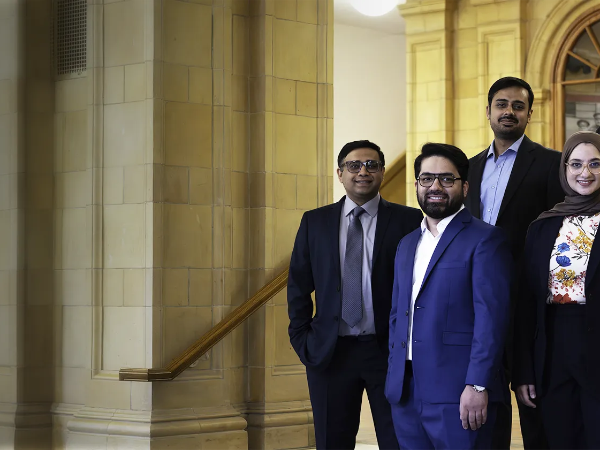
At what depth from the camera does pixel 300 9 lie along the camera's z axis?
6.73 meters

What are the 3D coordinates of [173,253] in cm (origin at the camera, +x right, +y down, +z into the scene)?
(-73, 17, 605)

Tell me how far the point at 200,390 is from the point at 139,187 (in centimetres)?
124

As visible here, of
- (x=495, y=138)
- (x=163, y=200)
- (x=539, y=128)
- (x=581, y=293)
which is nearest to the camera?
(x=581, y=293)

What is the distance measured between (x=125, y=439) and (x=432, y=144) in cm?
304

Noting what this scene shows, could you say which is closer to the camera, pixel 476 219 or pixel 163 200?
pixel 476 219

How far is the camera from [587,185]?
346cm

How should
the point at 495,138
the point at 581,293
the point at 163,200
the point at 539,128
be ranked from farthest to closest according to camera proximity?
1. the point at 539,128
2. the point at 163,200
3. the point at 495,138
4. the point at 581,293

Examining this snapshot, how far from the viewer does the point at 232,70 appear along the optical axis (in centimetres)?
645

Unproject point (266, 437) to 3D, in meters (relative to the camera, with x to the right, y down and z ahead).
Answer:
(-0.20, 1.27, 6.25)

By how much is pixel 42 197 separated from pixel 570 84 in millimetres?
8314

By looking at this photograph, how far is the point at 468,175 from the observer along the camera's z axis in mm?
3938

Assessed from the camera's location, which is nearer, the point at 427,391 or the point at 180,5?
the point at 427,391

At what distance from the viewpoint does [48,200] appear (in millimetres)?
6412

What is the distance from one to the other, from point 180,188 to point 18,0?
63.3 inches

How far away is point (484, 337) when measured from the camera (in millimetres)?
3436

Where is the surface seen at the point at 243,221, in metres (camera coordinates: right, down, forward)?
(-0.35, -0.02, 6.45)

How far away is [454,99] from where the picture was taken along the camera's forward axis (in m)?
13.7

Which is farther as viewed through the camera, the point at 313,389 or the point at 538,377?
the point at 313,389

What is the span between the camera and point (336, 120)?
15.6 m

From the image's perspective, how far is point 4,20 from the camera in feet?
21.1

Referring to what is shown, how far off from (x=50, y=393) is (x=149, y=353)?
0.82 metres

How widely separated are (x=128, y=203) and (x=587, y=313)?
10.9 ft
